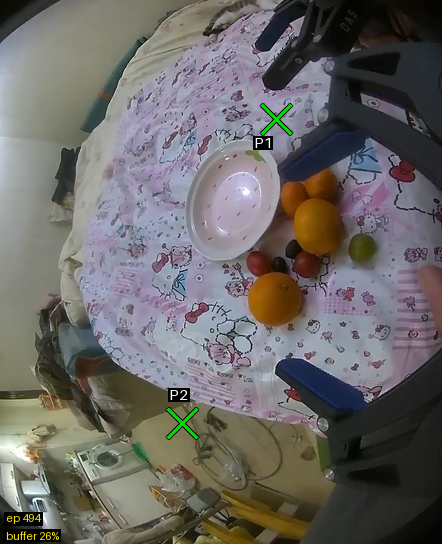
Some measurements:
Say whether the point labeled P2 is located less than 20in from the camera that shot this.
no
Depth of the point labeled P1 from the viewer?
about 10.1in
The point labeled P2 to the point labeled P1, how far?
about 62.3in
